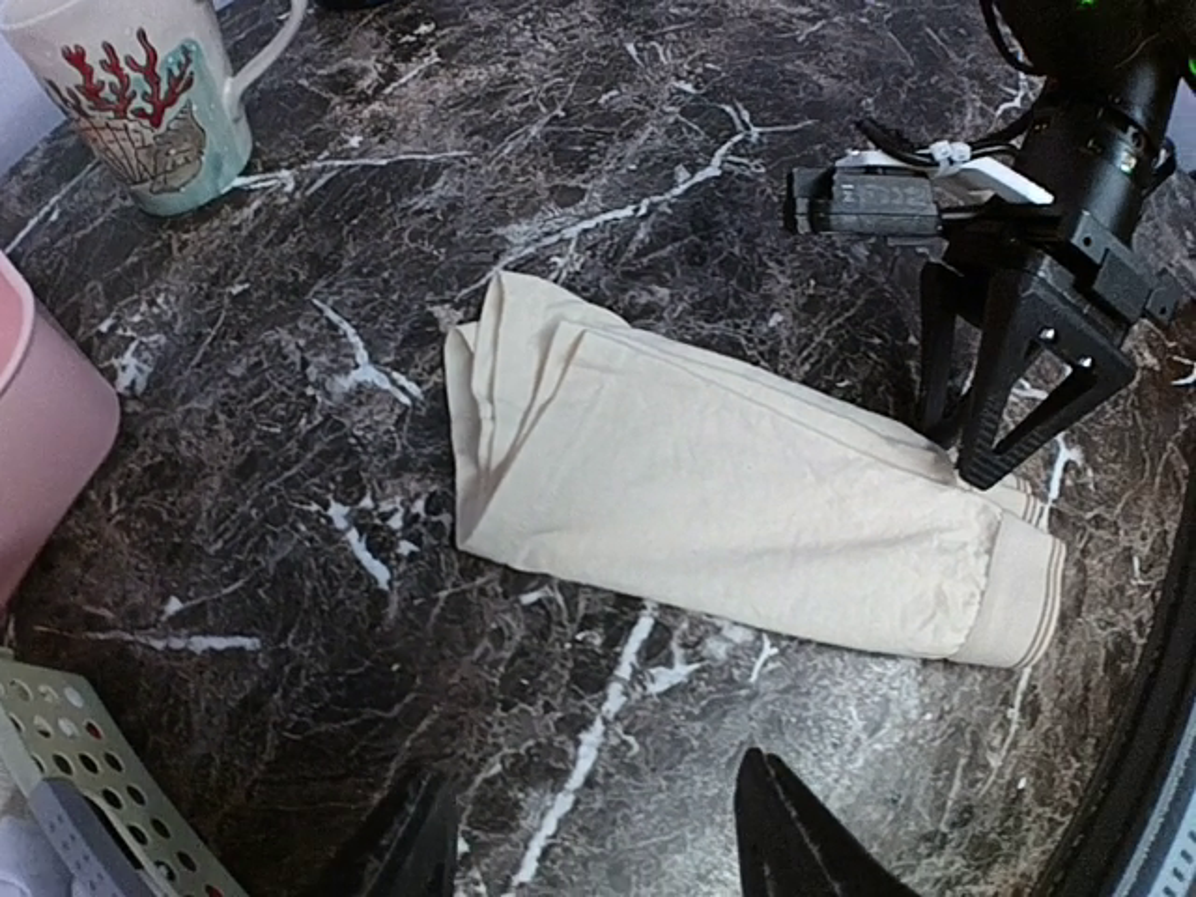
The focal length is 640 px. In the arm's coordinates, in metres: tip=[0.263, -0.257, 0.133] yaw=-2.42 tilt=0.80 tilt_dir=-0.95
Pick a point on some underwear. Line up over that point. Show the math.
Underwear: pixel (729, 490)
Spot straight below the gripper: (558, 738)
Error right in the image ≈ 0.061 m
Error up in the image ≈ 0.086 m
Image right, in the arm's axes = (cos(yaw), sin(yaw)) = (cos(-2.42), sin(-2.42)) = (-0.751, -0.661)
Image up, in the arm's axes = (-sin(yaw), cos(yaw)) = (0.661, -0.751)
Move = error right · image right + error up · image up = 0.061 · (-0.751, -0.661) + 0.086 · (0.661, -0.751) = (0.011, -0.105) m
New position = tip + move = (0.263, -0.257) + (0.011, -0.105) = (0.274, -0.362) m
Length of the move = √(0.011² + (-0.105)²) = 0.106 m
Lined up before the move (within 0.02 m)? 0.106 ≥ 0.02, so no
